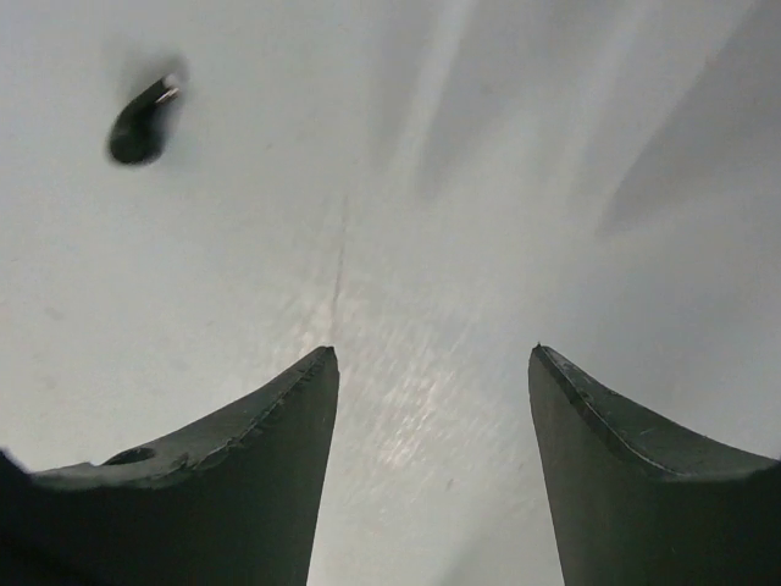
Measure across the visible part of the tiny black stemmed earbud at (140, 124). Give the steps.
Real span ≈ 2.4 cm
Edge pixels: (129, 164), (153, 83)
Span in pixels = √((153 − 129)² + (164 − 83)²) = 84 px
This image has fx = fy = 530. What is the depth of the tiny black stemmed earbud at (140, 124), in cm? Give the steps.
Distance from the camera = focal length × real span ÷ span in pixels = 530 × 2.4 ÷ 84 = 15.1 cm
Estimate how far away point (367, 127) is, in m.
0.15
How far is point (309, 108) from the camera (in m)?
0.15
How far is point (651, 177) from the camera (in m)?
0.14
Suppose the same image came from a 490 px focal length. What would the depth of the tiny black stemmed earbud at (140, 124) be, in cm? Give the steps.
Distance from the camera = focal length × real span ÷ span in pixels = 490 × 2.4 ÷ 84 = 14.0 cm
